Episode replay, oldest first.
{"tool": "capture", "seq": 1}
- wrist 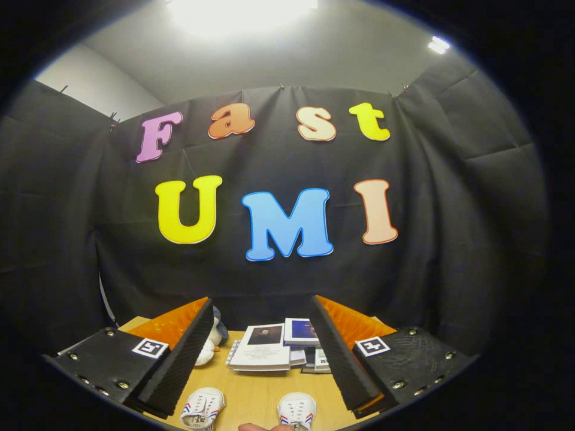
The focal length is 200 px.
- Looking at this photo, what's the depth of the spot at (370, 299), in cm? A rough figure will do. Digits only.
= 77
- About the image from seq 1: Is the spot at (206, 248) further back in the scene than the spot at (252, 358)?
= Yep
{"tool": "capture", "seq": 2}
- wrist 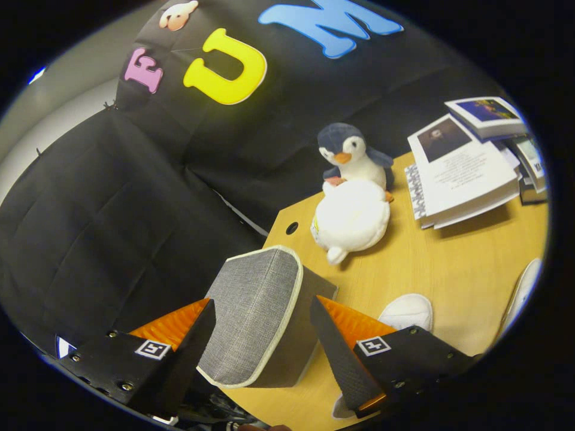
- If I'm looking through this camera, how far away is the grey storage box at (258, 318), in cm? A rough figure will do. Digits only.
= 21
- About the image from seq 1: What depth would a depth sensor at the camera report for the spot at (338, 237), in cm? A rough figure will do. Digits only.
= 80
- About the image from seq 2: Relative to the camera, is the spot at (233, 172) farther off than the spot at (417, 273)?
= Yep
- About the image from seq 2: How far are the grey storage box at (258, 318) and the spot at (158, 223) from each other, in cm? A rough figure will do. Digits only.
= 86
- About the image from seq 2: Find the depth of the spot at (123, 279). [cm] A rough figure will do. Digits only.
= 62
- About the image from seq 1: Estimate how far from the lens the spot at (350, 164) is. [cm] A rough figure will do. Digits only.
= 85
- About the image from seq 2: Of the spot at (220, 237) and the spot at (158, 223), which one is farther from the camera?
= spot at (220, 237)
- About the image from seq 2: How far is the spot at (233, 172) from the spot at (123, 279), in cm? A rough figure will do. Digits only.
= 80
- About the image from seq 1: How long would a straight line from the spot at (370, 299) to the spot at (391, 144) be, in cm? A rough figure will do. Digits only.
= 87
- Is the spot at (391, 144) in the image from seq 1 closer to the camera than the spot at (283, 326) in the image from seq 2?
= Nope
